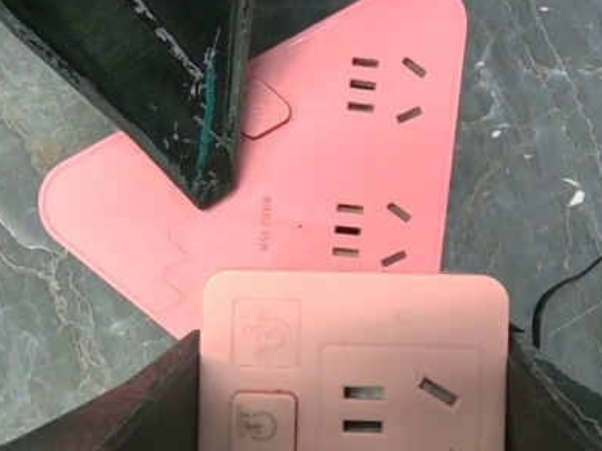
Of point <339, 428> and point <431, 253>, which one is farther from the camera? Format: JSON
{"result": "point <431, 253>"}
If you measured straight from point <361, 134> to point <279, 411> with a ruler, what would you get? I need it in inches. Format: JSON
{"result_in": 3.7}
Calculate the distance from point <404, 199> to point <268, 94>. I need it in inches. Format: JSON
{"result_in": 1.9}
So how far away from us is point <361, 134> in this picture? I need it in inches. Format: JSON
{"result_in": 7.5}
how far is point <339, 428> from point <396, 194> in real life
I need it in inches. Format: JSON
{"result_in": 3.4}
